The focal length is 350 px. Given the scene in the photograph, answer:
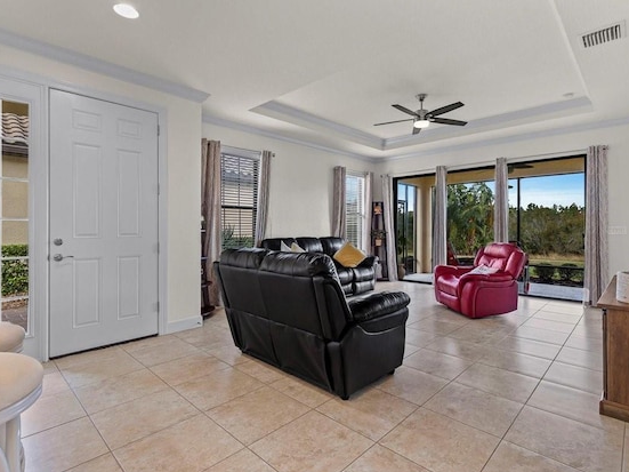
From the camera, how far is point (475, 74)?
4.05 metres

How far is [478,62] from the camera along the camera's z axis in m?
3.70

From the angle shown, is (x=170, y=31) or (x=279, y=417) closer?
(x=279, y=417)

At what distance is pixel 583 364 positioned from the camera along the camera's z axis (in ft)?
10.1

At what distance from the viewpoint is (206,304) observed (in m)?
5.06

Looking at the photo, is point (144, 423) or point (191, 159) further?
point (191, 159)

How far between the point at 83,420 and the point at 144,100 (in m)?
3.14

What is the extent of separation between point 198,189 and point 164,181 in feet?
1.41

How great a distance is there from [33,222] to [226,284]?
5.93 ft

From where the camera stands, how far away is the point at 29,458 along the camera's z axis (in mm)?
2011

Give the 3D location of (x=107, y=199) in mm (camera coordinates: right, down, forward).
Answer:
(-2113, -376, 3755)

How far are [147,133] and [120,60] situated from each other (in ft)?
2.41

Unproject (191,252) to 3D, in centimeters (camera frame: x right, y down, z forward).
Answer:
(-151, 20, 446)

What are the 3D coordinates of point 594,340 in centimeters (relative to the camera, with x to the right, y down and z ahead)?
(306, 114, 370)

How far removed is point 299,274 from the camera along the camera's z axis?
8.36 ft

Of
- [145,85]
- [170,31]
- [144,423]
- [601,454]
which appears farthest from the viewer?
[145,85]

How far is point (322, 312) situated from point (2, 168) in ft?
10.1

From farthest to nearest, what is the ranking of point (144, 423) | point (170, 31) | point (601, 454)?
point (170, 31) → point (144, 423) → point (601, 454)

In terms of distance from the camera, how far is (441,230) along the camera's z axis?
698 cm

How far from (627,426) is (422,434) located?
1.30 metres

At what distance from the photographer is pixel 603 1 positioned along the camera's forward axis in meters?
2.41

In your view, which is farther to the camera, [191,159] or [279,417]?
[191,159]

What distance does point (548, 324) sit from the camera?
14.3ft
